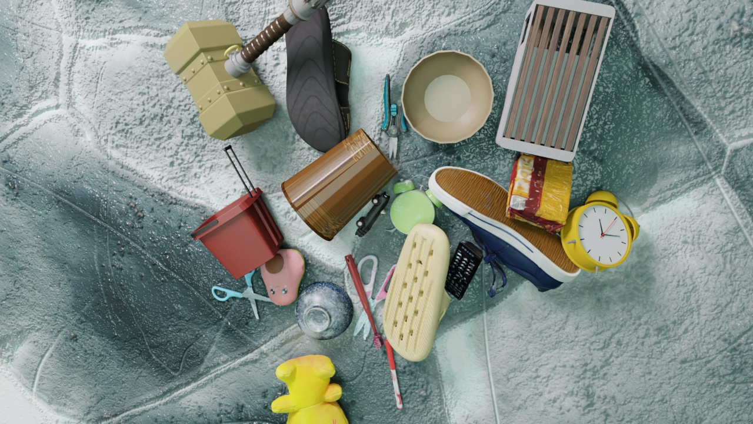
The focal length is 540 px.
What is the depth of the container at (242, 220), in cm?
96.3
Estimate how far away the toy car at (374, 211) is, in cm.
97.6
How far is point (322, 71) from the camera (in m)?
0.900
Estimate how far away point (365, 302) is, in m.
1.000
